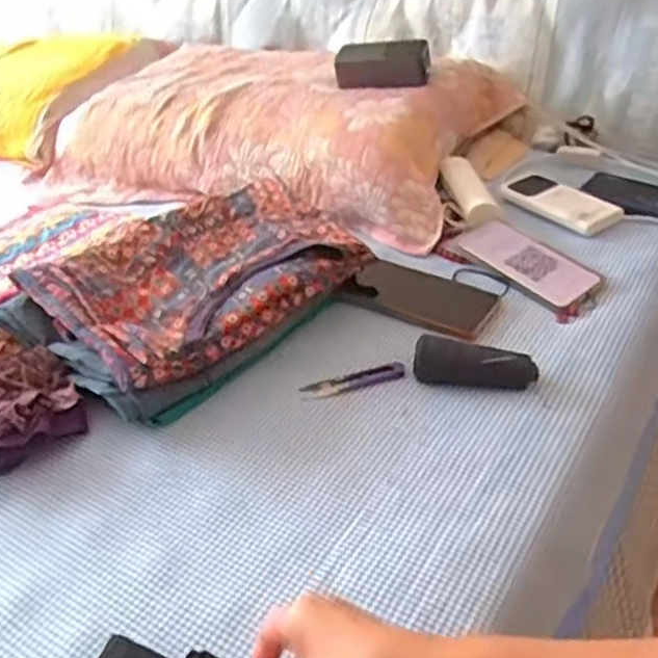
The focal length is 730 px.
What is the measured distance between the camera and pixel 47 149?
1198mm

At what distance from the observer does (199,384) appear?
26.90 inches

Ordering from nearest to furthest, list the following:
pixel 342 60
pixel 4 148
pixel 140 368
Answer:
pixel 140 368
pixel 342 60
pixel 4 148

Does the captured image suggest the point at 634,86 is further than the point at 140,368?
Yes

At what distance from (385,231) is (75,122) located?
1.843 feet

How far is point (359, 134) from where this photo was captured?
921mm

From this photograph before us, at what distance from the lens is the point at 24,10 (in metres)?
1.650

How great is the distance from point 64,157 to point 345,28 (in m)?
0.524

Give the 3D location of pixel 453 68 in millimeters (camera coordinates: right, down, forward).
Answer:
(177, -370, 1034)

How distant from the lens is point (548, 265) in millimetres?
815

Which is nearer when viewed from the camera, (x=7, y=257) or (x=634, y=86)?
(x=7, y=257)

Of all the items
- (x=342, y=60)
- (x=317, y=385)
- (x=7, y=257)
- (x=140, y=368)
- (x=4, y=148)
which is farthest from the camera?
(x=4, y=148)

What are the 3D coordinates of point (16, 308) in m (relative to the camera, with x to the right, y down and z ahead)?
(-0.311, -0.021, 0.724)

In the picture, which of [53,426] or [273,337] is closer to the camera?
[53,426]

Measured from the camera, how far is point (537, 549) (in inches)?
22.74

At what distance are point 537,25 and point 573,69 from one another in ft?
0.288

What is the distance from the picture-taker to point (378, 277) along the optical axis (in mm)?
836

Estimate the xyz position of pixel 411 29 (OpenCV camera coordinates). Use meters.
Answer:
(0.132, -0.482, 1.171)

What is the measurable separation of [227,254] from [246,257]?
0.077 feet

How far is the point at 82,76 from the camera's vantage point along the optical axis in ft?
3.980

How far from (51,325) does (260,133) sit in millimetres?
430

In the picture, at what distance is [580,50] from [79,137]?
0.762m

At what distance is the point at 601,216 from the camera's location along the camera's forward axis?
2.915 ft
